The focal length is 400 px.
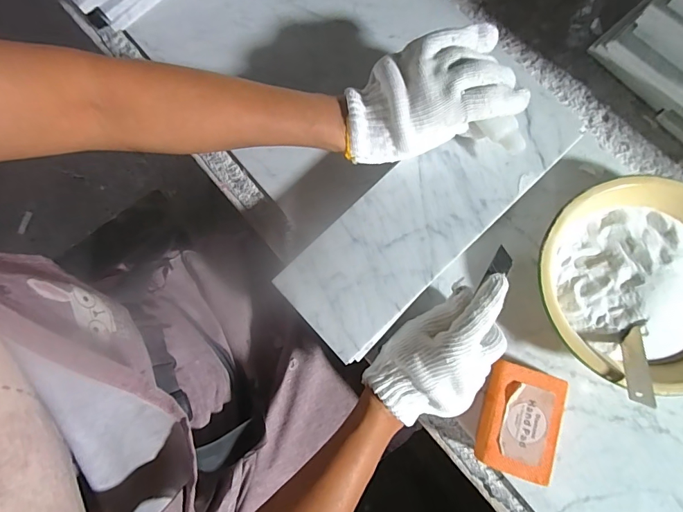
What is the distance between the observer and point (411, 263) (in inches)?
14.27

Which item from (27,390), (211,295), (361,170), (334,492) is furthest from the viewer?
(211,295)

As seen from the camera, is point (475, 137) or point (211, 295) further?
point (211, 295)

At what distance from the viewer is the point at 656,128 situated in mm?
443

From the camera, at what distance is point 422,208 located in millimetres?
372

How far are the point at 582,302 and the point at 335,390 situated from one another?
0.285 meters

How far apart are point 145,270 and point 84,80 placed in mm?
204

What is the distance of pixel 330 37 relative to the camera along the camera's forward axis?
0.471m

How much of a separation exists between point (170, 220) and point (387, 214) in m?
0.373

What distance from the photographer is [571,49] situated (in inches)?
18.38

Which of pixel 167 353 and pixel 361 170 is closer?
pixel 167 353

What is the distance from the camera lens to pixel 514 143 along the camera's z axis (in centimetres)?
34.3

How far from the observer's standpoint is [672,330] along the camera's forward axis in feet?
1.201

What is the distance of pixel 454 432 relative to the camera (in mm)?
391

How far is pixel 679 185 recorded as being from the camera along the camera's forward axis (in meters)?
0.371

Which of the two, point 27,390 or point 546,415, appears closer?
point 27,390

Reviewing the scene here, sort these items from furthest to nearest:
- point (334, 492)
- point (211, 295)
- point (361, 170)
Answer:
point (211, 295) → point (361, 170) → point (334, 492)

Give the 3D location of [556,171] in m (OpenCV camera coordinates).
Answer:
(0.229, -0.090, 0.421)

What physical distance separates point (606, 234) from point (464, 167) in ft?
0.520

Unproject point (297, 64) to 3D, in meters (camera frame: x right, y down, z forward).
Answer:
(-0.054, -0.234, 0.481)

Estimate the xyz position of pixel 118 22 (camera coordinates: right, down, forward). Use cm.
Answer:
(-26.3, -27.6, 46.7)

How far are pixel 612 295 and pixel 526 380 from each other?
117 mm

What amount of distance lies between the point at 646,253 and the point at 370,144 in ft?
0.922
